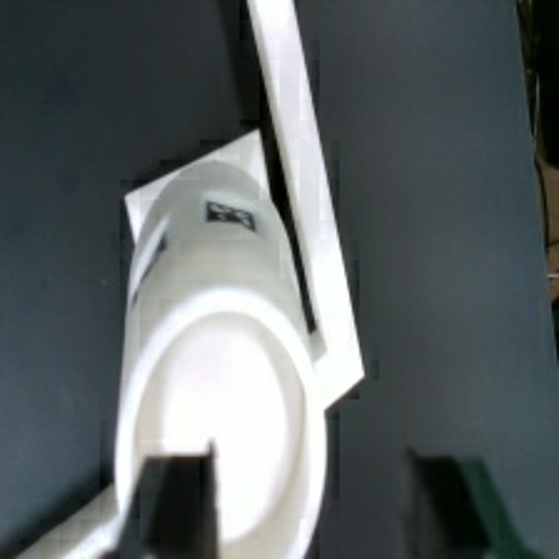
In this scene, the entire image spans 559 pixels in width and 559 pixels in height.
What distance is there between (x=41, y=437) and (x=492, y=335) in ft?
1.068

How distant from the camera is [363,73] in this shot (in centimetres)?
26.7

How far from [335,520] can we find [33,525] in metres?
0.208

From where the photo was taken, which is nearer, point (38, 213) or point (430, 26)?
point (38, 213)

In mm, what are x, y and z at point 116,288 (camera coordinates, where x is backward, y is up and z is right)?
(-252, -5, -107)

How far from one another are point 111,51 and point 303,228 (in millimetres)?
129

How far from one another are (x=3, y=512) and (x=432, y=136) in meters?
0.322

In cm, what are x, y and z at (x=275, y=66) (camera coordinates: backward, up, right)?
(-22.5, 6.7, -0.4)

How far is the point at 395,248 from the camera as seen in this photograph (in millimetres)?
286

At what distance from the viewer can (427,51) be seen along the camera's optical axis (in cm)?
27.4

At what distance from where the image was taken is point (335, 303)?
0.820 ft

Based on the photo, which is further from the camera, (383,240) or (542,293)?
(542,293)

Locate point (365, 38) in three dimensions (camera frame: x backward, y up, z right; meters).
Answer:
(-0.265, 0.089, 0.055)

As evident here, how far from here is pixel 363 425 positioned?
0.975 ft

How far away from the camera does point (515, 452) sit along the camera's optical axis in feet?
1.074

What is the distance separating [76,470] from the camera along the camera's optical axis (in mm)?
260

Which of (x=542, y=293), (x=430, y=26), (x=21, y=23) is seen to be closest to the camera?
(x=21, y=23)

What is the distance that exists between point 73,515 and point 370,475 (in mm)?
210

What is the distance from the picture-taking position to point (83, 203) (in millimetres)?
243

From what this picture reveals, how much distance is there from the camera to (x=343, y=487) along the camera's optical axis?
0.300 m

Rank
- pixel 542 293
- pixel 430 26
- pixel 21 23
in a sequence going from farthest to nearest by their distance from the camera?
1. pixel 542 293
2. pixel 430 26
3. pixel 21 23

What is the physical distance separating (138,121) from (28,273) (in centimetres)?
8.5

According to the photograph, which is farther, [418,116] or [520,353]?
[520,353]
